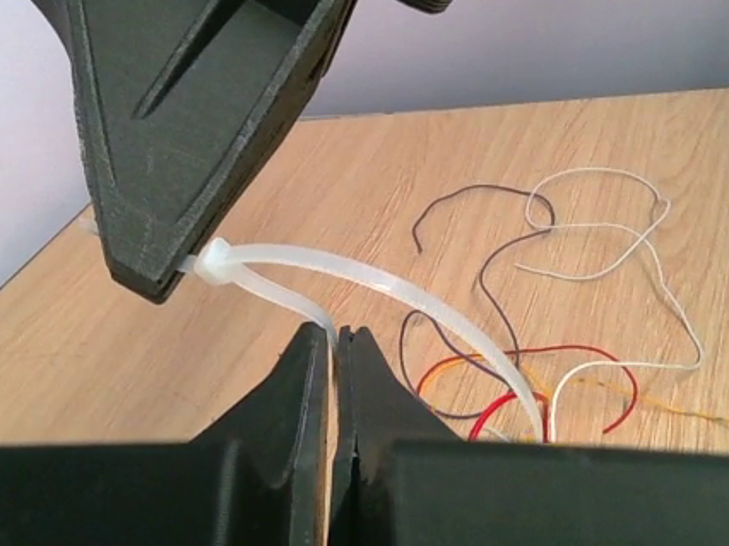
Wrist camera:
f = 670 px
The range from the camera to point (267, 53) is 0.153 m.
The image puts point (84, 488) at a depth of 0.032 m.
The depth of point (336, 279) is 0.513 m.
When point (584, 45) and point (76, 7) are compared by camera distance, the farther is point (584, 45).
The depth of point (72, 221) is 0.718 m.
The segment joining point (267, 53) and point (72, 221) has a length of 0.639 m.
